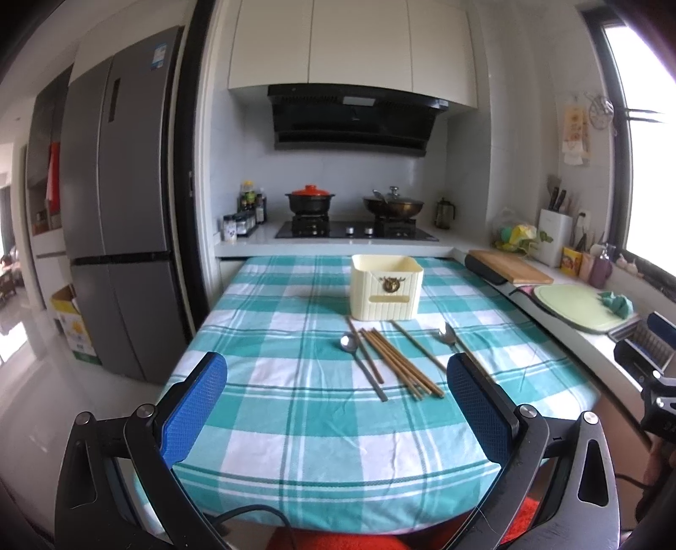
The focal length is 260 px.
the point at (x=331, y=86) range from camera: 38 in
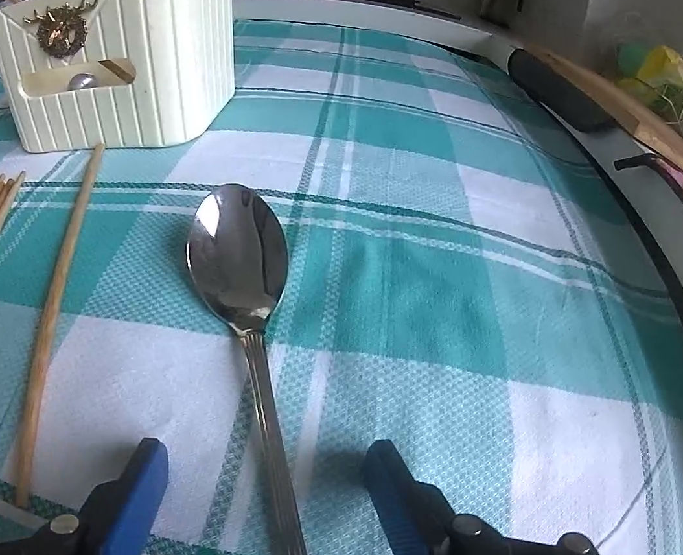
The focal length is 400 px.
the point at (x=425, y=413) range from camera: 5 in
